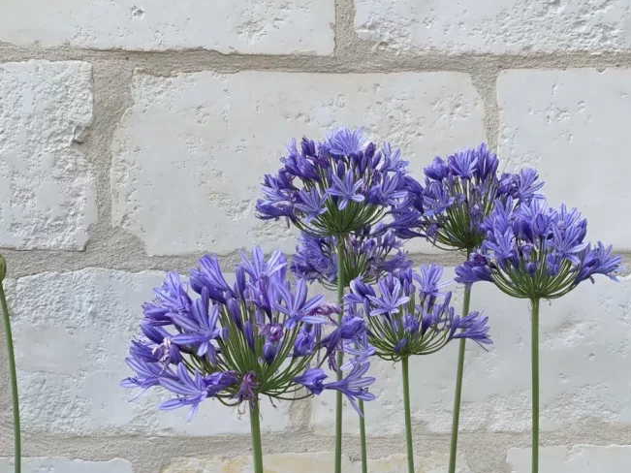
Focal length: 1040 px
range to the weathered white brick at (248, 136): 1468 millimetres
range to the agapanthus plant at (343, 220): 1161 millimetres
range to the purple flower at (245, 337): 958 millimetres
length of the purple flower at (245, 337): 215 millimetres
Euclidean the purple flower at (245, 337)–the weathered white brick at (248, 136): 599 millimetres
